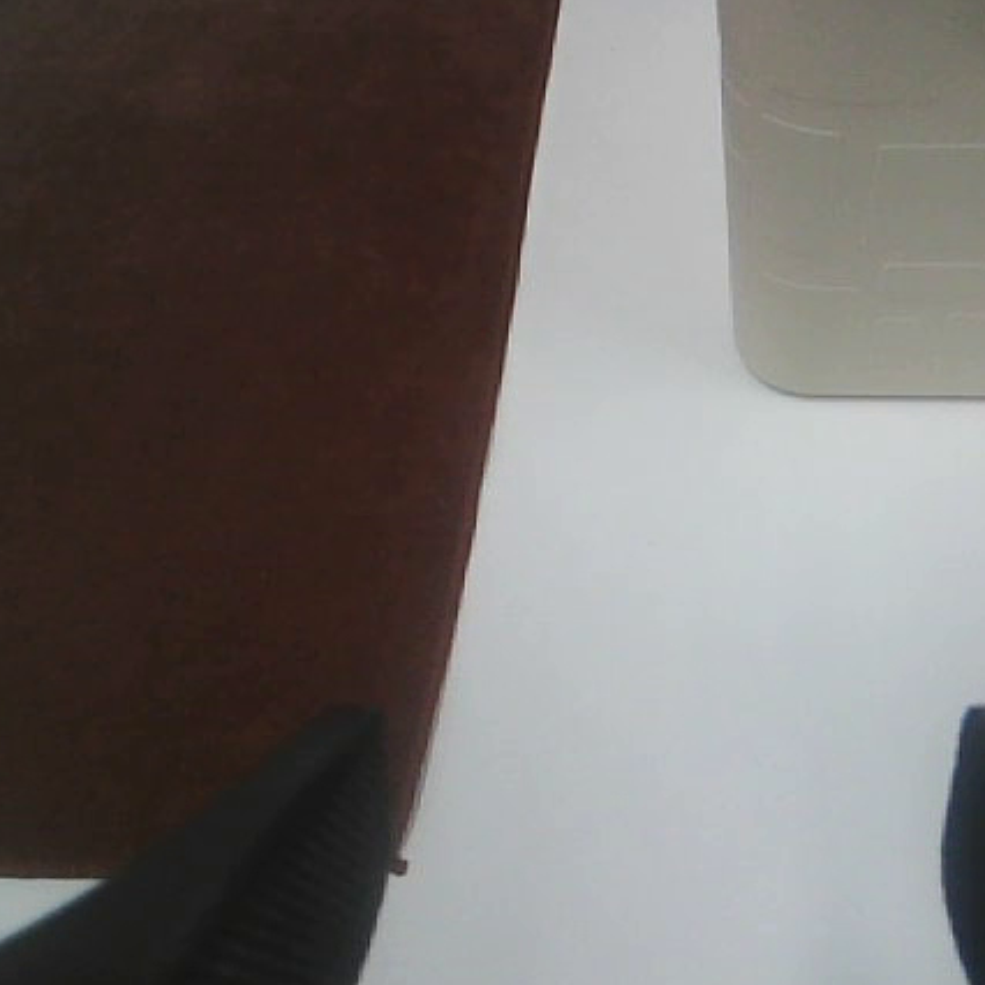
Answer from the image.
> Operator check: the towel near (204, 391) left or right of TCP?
Left, that's it.
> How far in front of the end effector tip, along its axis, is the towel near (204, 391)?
14.3 inches.
